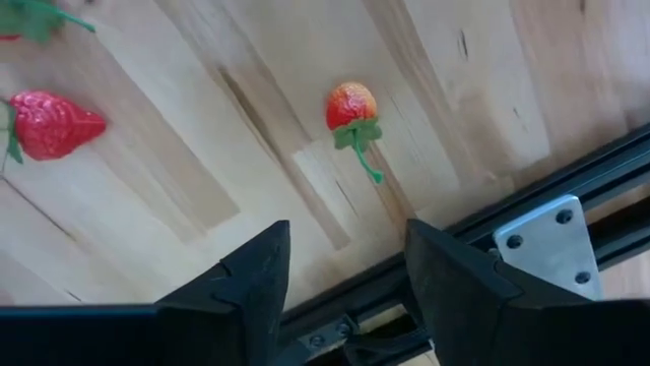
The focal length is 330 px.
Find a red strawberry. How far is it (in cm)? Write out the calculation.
Position in the image: (56, 121)
Edges: (56, 96), (56, 158)
Apparent size = 158 - 96 = 62 px
Actual size: about 2.8 cm
Depth = focal length * actual size / apparent size = 330 * 2.8 / 62 = 14.9 cm
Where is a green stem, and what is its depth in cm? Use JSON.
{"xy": [362, 157], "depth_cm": 18.5}
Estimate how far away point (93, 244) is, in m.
0.199
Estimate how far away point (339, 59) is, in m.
0.165
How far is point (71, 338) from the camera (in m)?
0.035
